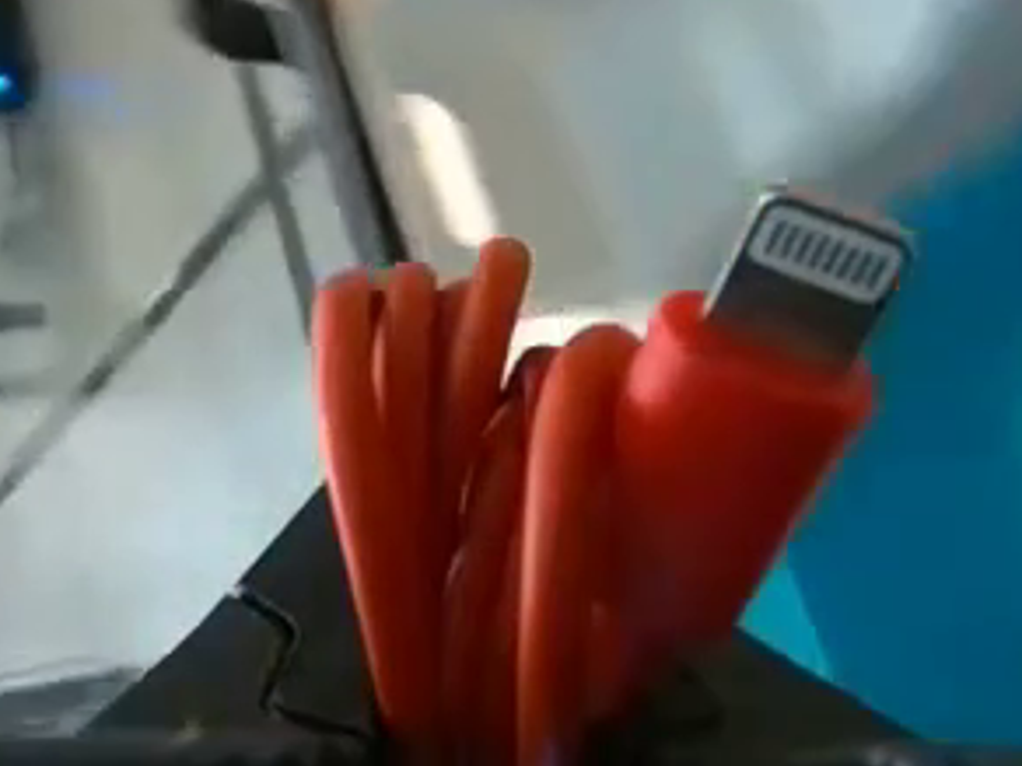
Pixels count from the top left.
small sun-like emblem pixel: not visible
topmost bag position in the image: can't see any topmost bag
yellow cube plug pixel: not in the image
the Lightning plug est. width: 1.3 centimetres
